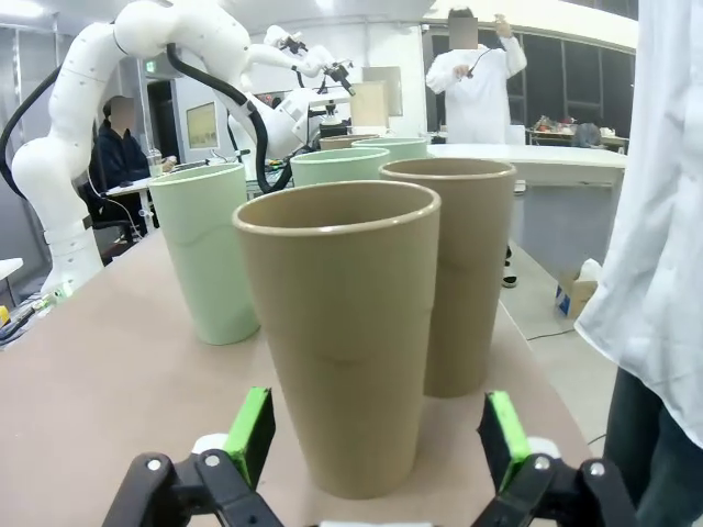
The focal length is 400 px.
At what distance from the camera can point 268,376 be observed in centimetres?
31.3

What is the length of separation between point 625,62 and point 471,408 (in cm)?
779.0

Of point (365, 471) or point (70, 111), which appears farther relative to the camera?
point (70, 111)

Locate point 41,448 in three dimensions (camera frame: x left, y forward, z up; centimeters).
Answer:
(25.2, 22.5, -14.0)

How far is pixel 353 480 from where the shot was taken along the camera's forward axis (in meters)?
0.189

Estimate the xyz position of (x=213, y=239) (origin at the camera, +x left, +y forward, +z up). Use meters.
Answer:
(0.116, 0.315, 0.031)

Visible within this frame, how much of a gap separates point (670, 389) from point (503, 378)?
0.235 metres

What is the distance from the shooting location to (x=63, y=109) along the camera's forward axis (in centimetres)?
59.9

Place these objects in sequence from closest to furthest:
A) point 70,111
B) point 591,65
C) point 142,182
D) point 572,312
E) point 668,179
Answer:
point 668,179
point 70,111
point 572,312
point 142,182
point 591,65

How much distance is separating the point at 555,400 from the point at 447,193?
0.175 metres

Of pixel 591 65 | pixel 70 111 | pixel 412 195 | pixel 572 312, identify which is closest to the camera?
pixel 412 195

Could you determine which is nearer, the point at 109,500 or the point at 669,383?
the point at 109,500

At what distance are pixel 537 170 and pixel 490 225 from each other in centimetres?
160.3

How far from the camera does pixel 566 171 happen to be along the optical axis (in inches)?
61.94

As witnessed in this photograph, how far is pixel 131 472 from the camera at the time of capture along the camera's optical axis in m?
0.077

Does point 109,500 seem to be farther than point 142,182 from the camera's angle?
No

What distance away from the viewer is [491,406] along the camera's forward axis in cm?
11.6

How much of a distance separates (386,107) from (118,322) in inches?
78.61

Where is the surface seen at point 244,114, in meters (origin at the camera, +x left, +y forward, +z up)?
(0.222, 0.741, 0.332)

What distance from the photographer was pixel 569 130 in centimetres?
571.9

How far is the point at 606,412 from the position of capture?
1.274 metres

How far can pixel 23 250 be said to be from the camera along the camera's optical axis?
3070 millimetres

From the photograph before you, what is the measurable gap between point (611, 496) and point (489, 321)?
0.193 metres
